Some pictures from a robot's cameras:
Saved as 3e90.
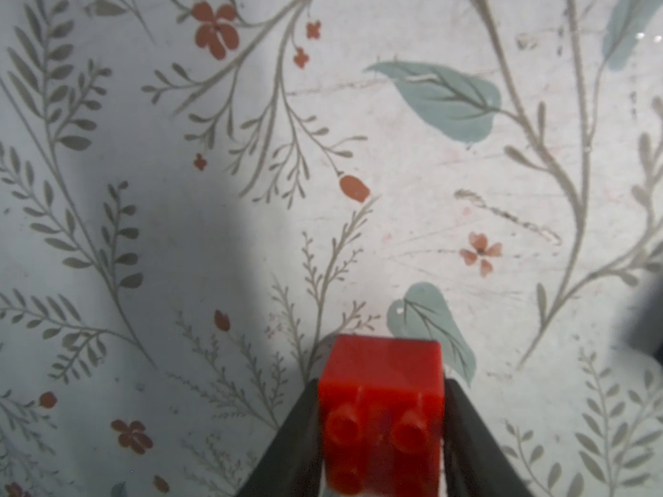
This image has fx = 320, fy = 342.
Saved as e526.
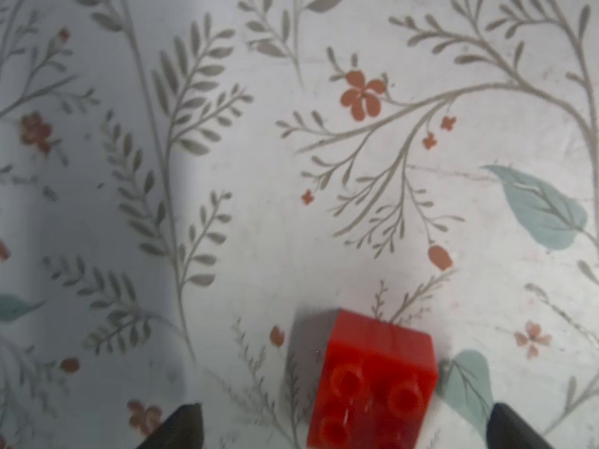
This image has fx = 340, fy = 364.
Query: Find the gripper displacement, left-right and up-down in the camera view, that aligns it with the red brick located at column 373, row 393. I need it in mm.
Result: Right by 9 millimetres, then up by 6 millimetres.
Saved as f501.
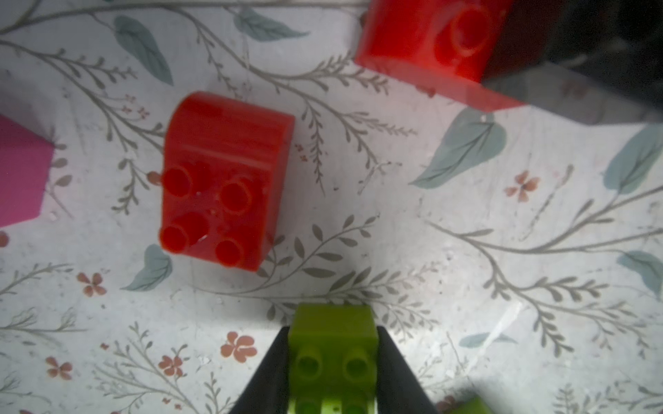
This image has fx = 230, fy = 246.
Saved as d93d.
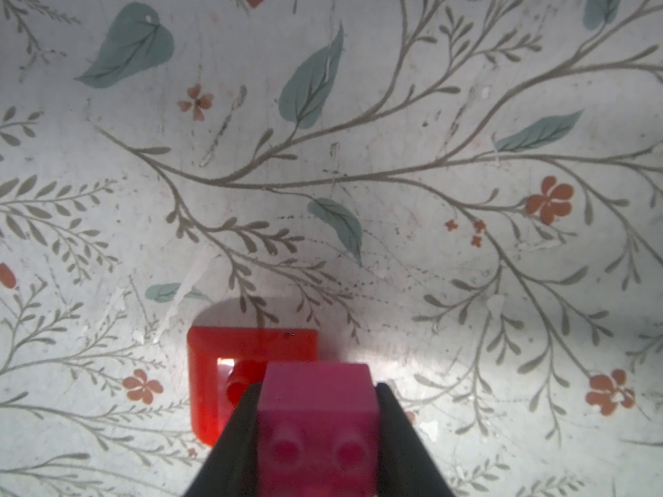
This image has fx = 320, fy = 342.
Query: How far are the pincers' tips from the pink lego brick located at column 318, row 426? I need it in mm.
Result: 20 millimetres.
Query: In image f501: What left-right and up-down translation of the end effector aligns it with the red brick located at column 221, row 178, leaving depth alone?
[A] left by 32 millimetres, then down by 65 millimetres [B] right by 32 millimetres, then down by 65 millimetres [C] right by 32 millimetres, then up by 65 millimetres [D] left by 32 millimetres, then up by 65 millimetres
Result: D
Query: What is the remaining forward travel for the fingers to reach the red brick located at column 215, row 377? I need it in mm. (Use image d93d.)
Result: 12 millimetres.
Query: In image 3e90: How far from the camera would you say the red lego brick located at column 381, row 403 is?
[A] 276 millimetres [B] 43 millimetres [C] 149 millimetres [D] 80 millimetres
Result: D
